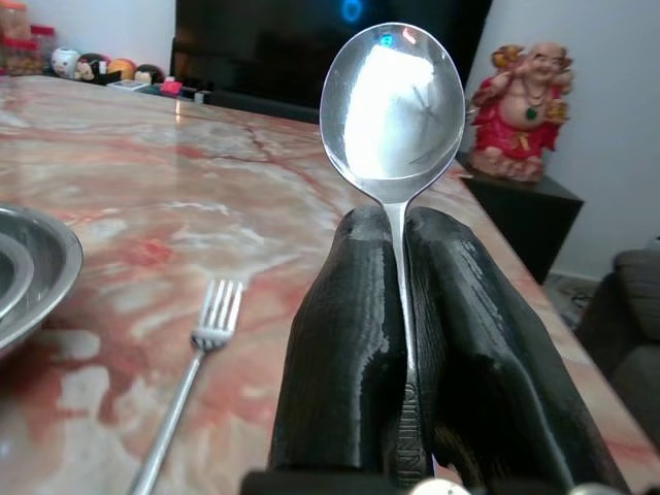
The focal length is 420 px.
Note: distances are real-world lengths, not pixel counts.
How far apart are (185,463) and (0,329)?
0.094m

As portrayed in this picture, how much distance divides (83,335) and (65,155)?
0.321 meters

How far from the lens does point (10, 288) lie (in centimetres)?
19.1

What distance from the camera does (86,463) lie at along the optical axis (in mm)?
166

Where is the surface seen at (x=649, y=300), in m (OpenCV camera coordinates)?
(0.718, 0.128, 0.924)

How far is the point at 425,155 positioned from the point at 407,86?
2.1cm

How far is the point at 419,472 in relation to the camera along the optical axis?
65 millimetres

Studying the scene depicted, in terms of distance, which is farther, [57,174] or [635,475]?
[57,174]

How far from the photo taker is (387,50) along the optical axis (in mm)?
120

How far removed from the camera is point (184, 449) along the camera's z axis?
7.26 inches

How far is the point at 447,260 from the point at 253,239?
30.1 cm

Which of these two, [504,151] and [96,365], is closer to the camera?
[96,365]

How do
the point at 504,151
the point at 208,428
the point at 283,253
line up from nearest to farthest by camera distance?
1. the point at 208,428
2. the point at 283,253
3. the point at 504,151

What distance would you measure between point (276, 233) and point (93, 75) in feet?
5.384

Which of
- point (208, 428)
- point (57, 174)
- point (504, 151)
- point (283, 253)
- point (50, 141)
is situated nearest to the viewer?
point (208, 428)

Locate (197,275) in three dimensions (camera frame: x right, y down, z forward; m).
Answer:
(-0.094, 0.023, 0.299)

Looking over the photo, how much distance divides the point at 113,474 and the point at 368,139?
16.2 centimetres

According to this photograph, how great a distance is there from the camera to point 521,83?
4.547 ft

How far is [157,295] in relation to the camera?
273 millimetres

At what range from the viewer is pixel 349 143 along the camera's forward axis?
0.121 metres

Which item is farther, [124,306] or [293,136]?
[293,136]

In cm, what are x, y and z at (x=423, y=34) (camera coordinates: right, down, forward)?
(2.7, -6.0, 11.9)

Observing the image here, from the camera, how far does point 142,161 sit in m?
0.488
